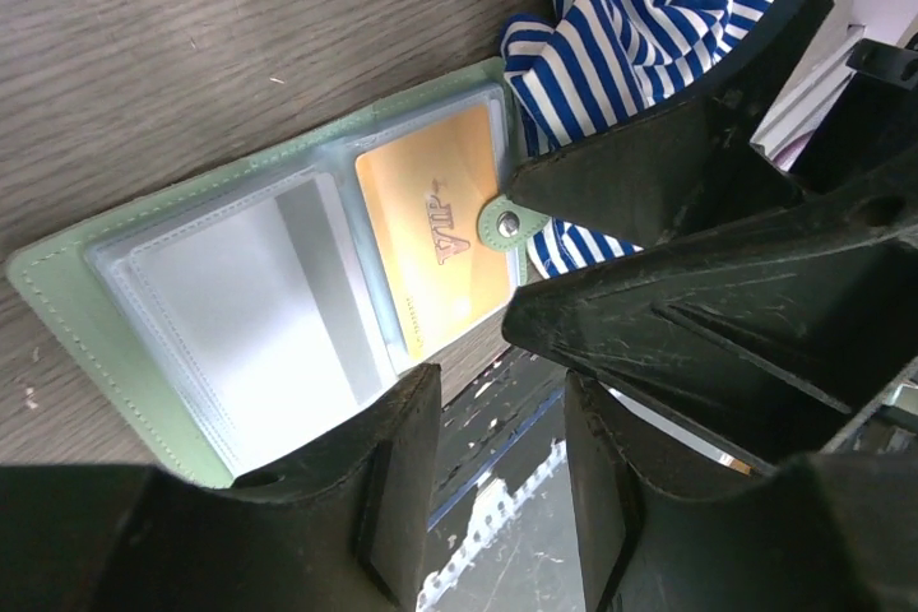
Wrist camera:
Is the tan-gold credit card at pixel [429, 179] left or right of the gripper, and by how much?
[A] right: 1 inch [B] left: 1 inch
[B]

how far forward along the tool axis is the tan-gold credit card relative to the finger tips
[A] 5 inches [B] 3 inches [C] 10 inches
[B]

